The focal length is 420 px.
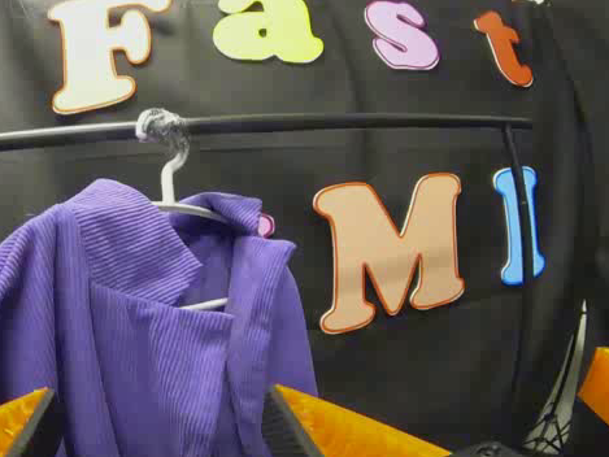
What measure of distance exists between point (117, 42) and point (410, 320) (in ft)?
2.650

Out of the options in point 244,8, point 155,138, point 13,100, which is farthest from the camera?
point 244,8

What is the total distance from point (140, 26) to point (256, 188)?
424 millimetres

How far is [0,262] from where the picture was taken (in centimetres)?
17.0

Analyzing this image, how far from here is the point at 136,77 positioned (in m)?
0.663

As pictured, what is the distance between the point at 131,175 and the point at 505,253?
77.2cm

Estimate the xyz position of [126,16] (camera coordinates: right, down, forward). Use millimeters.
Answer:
(-314, -474, 654)

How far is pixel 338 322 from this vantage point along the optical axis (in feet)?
2.302

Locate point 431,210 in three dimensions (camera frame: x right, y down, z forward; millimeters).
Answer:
(243, -33, 758)

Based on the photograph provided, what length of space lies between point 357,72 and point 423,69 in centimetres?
17.7

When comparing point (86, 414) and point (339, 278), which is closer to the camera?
point (86, 414)

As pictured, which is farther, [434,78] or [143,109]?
[434,78]

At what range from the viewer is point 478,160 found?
819mm

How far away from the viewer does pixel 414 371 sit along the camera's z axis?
75.7 centimetres

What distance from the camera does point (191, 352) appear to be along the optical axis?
0.837 ft

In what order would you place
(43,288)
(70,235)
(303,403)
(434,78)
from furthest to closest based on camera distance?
(434,78) → (70,235) → (43,288) → (303,403)

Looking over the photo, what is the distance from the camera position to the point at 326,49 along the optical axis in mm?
769

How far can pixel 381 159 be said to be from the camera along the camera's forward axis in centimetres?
74.4

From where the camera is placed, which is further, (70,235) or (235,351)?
(235,351)

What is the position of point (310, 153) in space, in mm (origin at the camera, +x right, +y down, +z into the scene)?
(15, -143, 707)

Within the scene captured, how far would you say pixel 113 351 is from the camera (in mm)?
221

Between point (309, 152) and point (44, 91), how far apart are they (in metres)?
0.508

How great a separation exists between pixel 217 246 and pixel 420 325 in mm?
530
